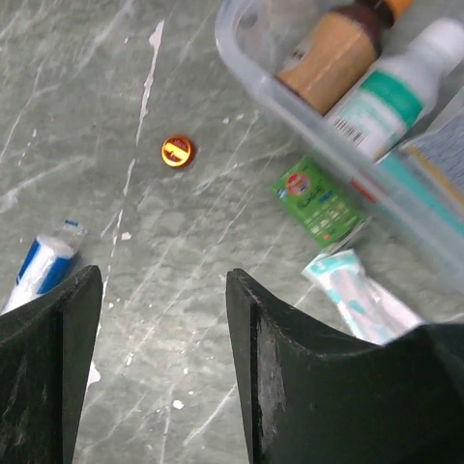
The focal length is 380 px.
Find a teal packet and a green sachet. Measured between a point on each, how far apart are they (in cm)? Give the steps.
Teal packet: at (360, 295), depth ≈ 25.0 cm
Green sachet: at (314, 198), depth ≈ 25.1 cm
Difference in the image plane ≈ 7.1 cm
Depth difference = 25.1 - 25.0 = 0.1 cm
Distance = sqrt(difference in the image plane^2 + depth difference^2) = sqrt(7.1^2 + 0.1^2) = 7.1 cm
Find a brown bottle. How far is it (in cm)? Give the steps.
Location: (335, 48)
Edges: (320, 21), (372, 62)
Size in pixels = sqrt((372 - 320)^2 + (62 - 21)^2) = 66 px
Physical size ≈ 4.1 cm
Distance from the camera = focal length * physical size / size in pixels = 380 * 4.1 / 66 = 23.6 cm
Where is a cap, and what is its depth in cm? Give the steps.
Location: (177, 152)
Edges: (160, 151), (194, 151)
Size in pixels = 194 - 160 = 34 px
Physical size ≈ 2.7 cm
Distance from the camera = focal length * physical size / size in pixels = 380 * 2.7 / 34 = 30.2 cm
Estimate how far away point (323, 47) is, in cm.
22.6
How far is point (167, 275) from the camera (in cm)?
30.6
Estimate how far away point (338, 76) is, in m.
0.229
